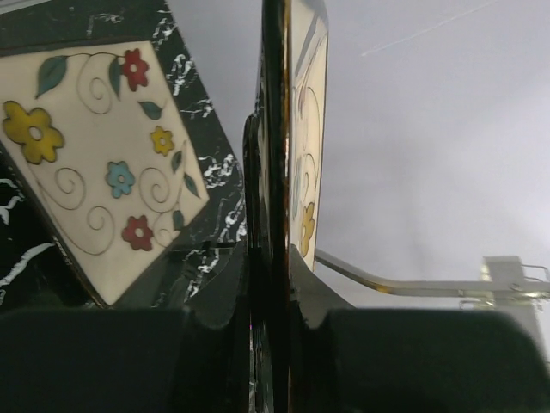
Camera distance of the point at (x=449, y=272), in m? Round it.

0.63 m

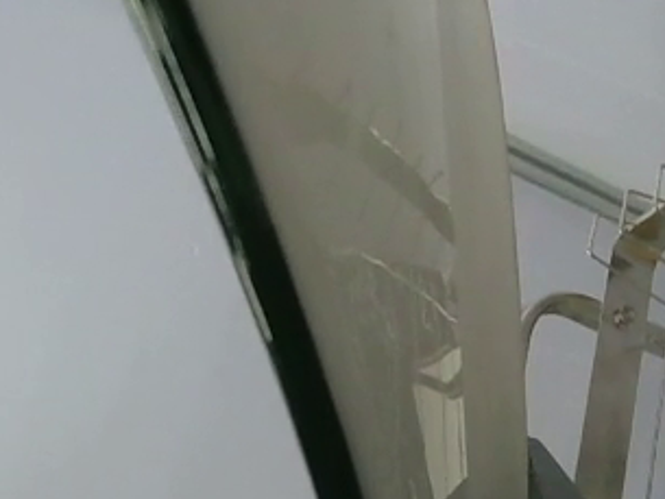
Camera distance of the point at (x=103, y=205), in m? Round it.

0.84 m

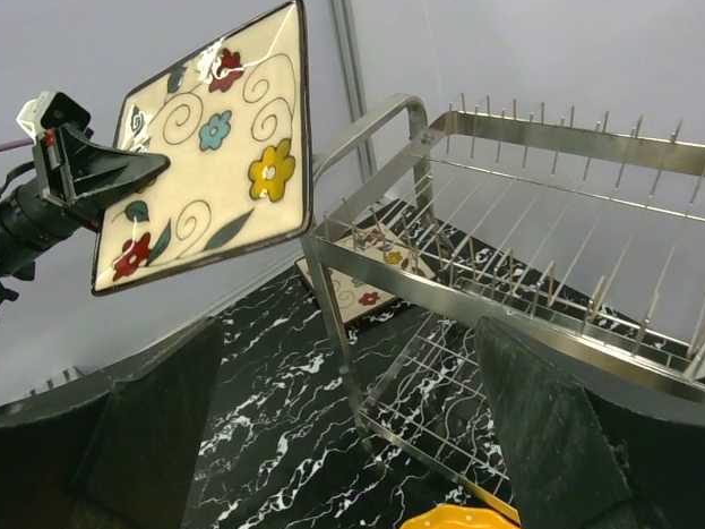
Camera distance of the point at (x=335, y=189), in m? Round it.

1.02 m

